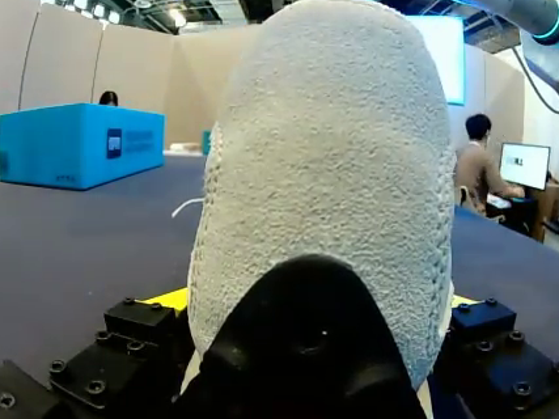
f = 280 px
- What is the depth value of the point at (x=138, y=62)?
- In camera coordinates, the point at (x=138, y=62) has a depth of 2.128 m.
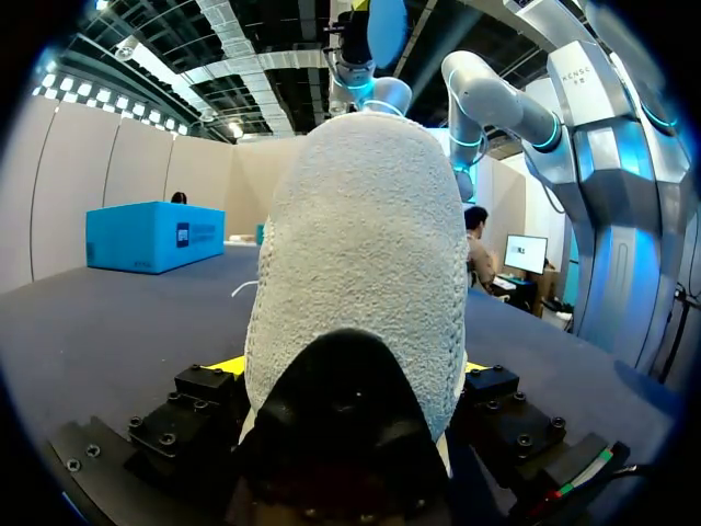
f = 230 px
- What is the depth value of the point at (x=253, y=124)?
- In camera coordinates, the point at (x=253, y=124) has a depth of 4.737 m.
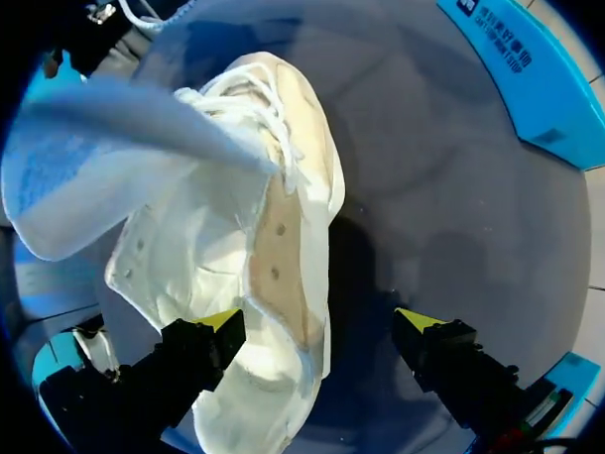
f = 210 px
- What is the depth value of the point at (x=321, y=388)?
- In camera coordinates, the point at (x=321, y=388) has a depth of 0.159 m.
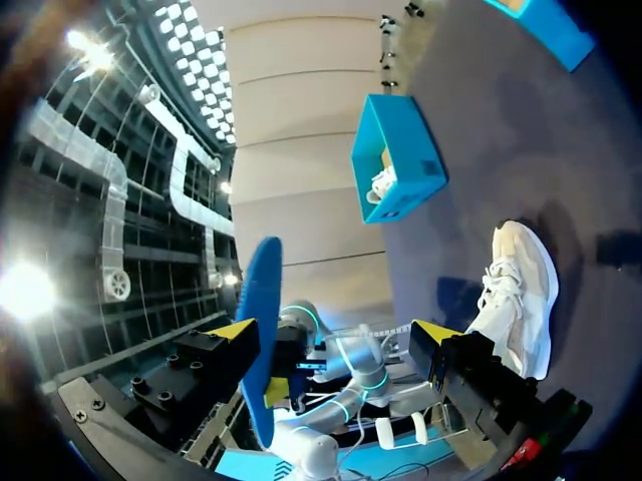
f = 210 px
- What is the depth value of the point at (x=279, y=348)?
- In camera coordinates, the point at (x=279, y=348) has a depth of 0.271 m.
